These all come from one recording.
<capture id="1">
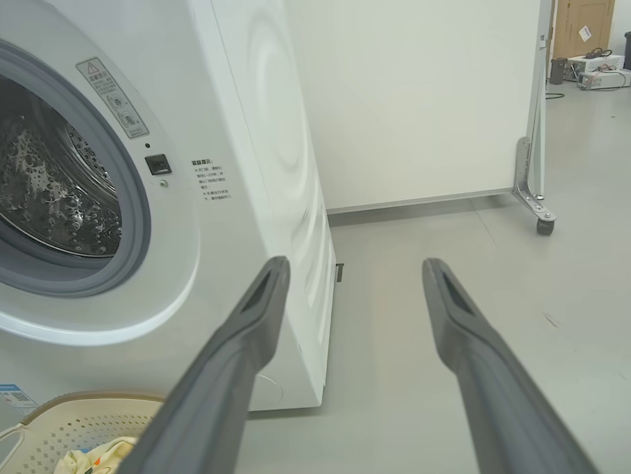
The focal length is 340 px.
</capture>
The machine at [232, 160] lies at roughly 0.358 meters from the camera.
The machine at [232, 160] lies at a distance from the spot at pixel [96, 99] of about 0.142 meters.
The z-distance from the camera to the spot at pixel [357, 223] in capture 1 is 1.178 meters.
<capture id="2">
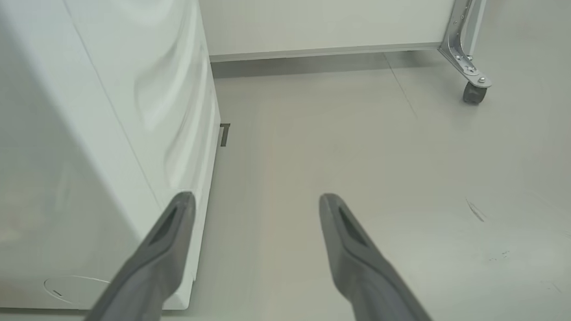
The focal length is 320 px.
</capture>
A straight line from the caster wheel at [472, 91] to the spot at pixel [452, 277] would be 0.490 meters long.
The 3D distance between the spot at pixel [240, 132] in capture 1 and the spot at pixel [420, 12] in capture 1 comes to 0.699 meters.
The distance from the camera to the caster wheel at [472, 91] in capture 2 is 0.808 meters.
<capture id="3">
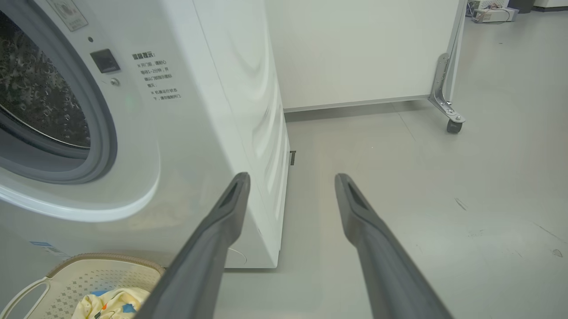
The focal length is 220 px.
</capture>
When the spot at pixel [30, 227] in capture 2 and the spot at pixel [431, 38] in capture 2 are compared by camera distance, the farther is the spot at pixel [431, 38] in capture 2.
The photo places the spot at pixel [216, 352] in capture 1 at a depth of 0.077 meters.
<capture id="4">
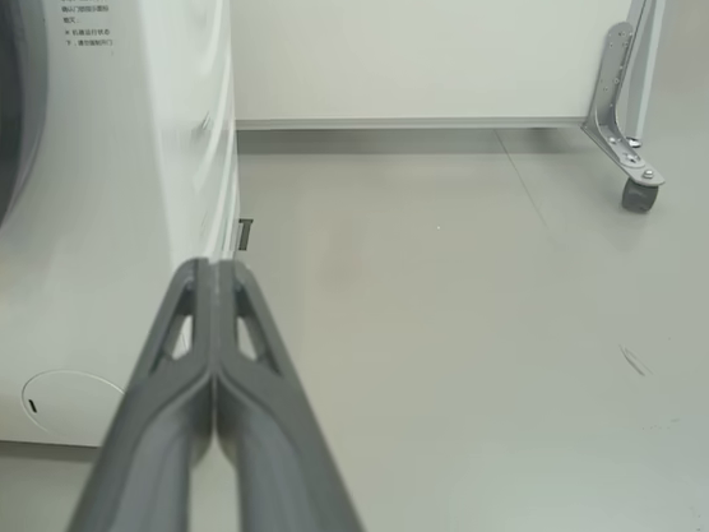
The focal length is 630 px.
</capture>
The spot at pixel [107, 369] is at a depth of 0.510 meters.
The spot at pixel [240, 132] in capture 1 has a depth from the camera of 0.367 meters.
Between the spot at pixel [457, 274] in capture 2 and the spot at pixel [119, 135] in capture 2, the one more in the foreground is the spot at pixel [119, 135] in capture 2.
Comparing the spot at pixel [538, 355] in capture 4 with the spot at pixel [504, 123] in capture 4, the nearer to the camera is the spot at pixel [538, 355] in capture 4.
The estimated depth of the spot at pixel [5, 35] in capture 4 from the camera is 0.297 meters.
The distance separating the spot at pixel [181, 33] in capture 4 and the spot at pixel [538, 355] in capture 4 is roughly 0.556 meters.
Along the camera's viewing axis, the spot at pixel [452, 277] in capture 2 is 0.489 meters out.
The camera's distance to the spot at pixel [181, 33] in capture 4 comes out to 0.435 meters.
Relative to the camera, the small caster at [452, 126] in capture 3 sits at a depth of 0.757 meters.
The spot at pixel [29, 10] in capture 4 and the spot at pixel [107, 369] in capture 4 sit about 0.304 meters from each other.
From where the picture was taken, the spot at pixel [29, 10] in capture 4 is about 0.316 meters away.
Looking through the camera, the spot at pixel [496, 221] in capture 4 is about 1.029 meters away.
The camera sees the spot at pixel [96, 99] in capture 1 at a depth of 0.357 meters.
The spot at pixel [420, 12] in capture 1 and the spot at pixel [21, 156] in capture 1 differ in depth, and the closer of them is the spot at pixel [21, 156] in capture 1.
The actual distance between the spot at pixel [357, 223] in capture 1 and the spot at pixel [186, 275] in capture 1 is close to 0.795 meters.
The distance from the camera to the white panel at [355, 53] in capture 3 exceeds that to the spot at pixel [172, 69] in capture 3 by 0.559 meters.
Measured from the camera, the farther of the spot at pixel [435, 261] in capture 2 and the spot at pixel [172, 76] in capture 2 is the spot at pixel [435, 261] in capture 2.
